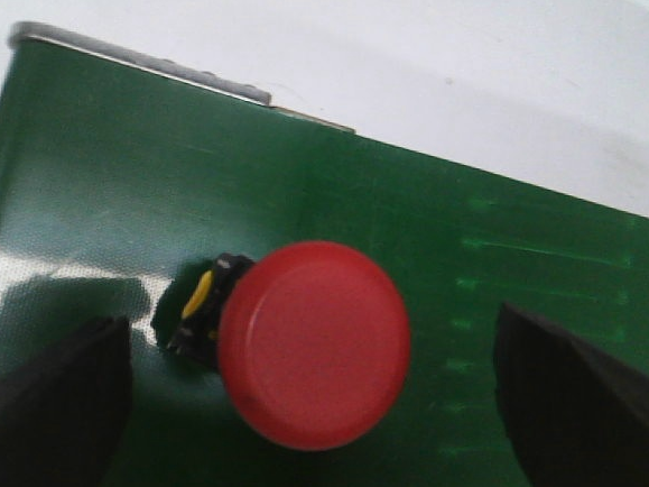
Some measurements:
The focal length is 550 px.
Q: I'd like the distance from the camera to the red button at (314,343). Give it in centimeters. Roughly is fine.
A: 11 cm.
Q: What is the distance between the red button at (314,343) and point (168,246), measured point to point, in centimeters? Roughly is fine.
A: I get 8 cm.
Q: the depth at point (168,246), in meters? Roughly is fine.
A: Somewhere near 0.17 m.
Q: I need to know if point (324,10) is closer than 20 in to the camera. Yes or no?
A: yes
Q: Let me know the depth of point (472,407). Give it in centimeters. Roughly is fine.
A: About 20 cm from the camera.
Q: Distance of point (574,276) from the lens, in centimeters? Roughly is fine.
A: Depth: 22 cm.
